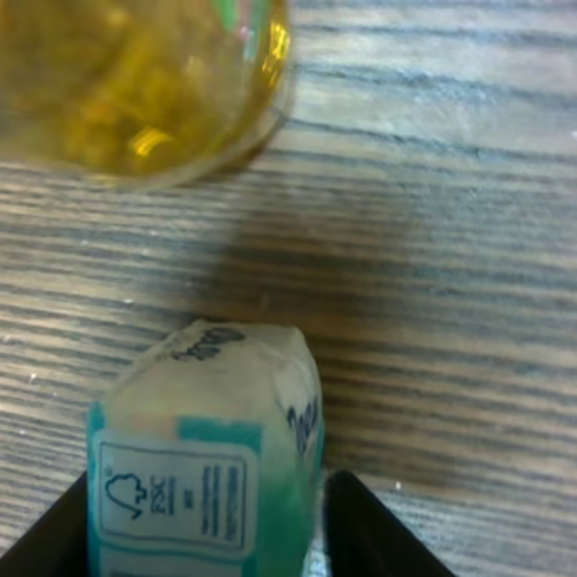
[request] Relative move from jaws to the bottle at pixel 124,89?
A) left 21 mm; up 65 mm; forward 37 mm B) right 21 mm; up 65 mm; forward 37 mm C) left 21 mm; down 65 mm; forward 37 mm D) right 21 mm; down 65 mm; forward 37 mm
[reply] A)
